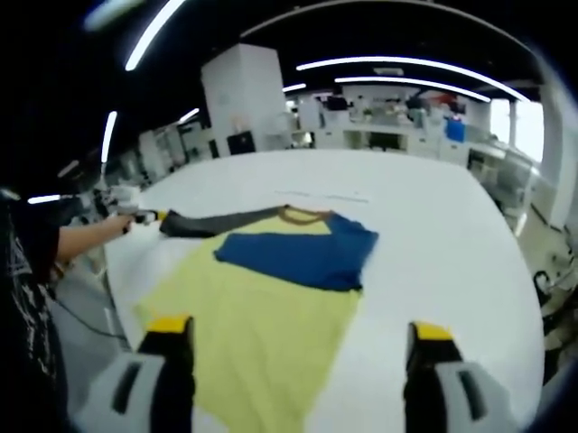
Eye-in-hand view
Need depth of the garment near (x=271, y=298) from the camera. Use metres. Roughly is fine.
0.27 m
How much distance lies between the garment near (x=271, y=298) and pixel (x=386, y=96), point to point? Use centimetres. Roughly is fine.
683 cm
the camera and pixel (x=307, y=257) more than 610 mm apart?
No
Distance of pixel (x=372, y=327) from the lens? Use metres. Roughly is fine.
0.21 m
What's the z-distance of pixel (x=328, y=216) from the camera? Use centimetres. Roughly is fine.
42 cm
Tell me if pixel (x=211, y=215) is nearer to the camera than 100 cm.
Yes
